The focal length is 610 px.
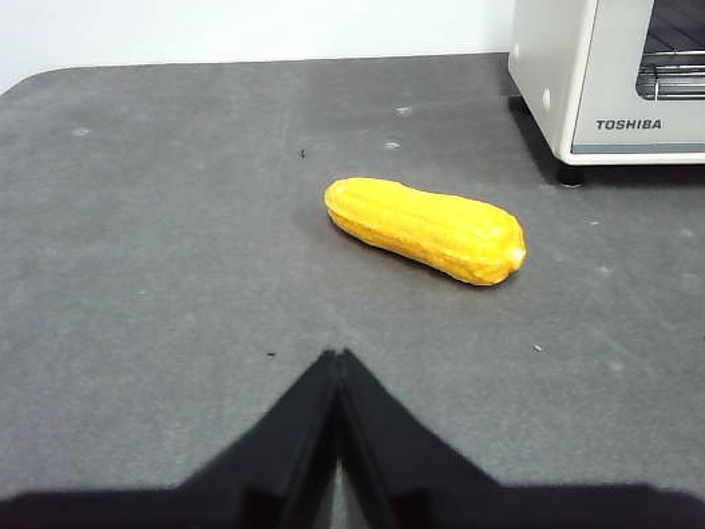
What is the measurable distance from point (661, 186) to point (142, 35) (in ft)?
1.967

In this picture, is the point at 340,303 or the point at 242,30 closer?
the point at 340,303

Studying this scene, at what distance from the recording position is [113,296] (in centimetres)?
35.8

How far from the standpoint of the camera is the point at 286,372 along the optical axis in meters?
0.301

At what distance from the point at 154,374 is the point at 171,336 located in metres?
0.028

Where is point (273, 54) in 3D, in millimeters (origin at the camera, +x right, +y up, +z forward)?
(-98, 262, 747)

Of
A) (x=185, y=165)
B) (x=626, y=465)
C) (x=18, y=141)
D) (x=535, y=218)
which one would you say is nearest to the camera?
(x=626, y=465)

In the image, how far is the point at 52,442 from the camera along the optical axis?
0.271 m

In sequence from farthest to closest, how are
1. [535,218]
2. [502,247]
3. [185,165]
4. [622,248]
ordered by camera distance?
[185,165]
[535,218]
[622,248]
[502,247]

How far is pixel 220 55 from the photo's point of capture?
0.746 metres

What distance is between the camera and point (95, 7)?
708mm

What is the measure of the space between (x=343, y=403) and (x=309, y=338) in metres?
0.217

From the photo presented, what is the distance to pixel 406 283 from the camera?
0.357 metres

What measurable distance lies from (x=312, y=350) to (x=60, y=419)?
0.400ft

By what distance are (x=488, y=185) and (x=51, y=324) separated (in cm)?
30.7

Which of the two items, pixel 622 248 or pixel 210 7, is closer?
pixel 622 248

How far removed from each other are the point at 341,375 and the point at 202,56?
28.09 inches

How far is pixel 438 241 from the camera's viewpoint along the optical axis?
339 millimetres

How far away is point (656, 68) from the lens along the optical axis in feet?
1.251

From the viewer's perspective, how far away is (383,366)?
0.992ft

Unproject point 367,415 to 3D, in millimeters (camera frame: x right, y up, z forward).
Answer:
(2, -24, 98)

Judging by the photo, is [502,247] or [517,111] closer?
[502,247]

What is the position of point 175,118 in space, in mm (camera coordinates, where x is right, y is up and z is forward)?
(-175, 144, 594)
